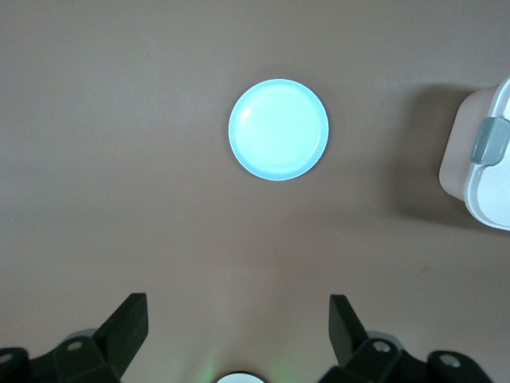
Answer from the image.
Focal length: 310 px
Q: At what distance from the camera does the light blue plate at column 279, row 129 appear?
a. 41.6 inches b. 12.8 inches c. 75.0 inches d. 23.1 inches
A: d
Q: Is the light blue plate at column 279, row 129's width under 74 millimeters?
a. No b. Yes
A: a
